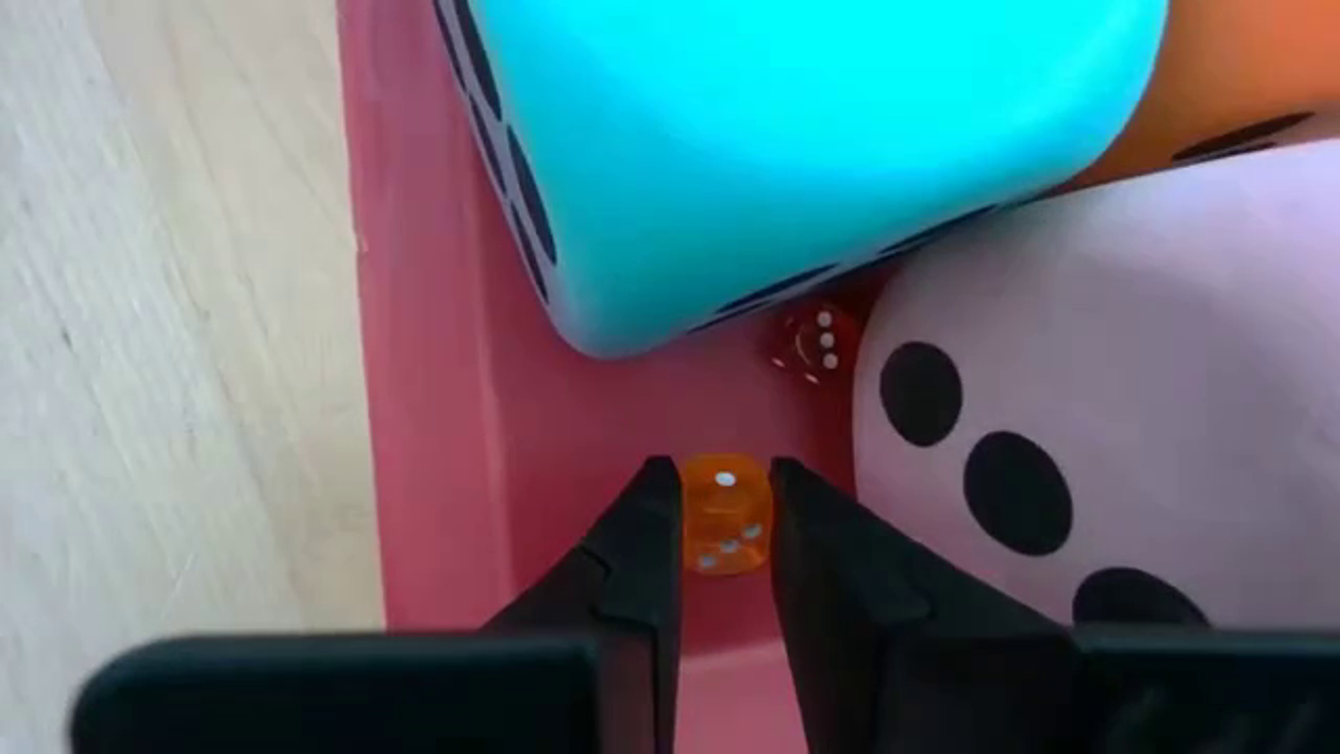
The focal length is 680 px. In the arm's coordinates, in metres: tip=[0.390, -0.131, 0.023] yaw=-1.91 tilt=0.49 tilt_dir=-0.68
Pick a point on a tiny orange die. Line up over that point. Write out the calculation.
Tiny orange die: at (725, 516)
Going straight down, the gripper lands at: (733, 487)
Gap right in the image ≈ -0.003 m
Gap up in the image ≈ -0.004 m
Image right, in the arm's axes = (cos(yaw), sin(yaw)) = (cos(-1.91), sin(-1.91)) = (-0.333, -0.943)
Image up, in the arm's axes = (-sin(yaw), cos(yaw)) = (0.943, -0.333)
Move = gap right × image right + gap up × image up = -0.003 × (-0.333, -0.943) + (-0.004) × (0.943, -0.333) = (-0.003, 0.004) m
Target = tip + move = (0.390, -0.131) + (-0.003, 0.004) = (0.387, -0.127) m
Length of the move = √((-0.003)² + 0.004²) = 0.005 m
Already lined up (within 0.02 m)? 0.005 < 0.02, so yes
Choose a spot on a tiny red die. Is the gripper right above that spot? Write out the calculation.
Tiny red die: at (813, 344)
Going straight down, the gripper lands at: (733, 487)
Gap right in the image ≈ 0.026 m
Gap up in the image ≈ 0.028 m
Image right, in the arm's axes = (cos(yaw), sin(yaw)) = (cos(-1.91), sin(-1.91)) = (-0.333, -0.943)
Image up, in the arm's axes = (-sin(yaw), cos(yaw)) = (0.943, -0.333)
Move = gap right × image right + gap up × image up = 0.026 × (-0.333, -0.943) + 0.028 × (0.943, -0.333) = (0.018, -0.034) m
Target = tip + move = (0.390, -0.131) + (0.018, -0.034) = (0.408, -0.165) m
Length of the move = √(0.018² + (-0.034)²) = 0.038 m
Lined up (within 0.02 m)? 0.038 ≥ 0.02, so no
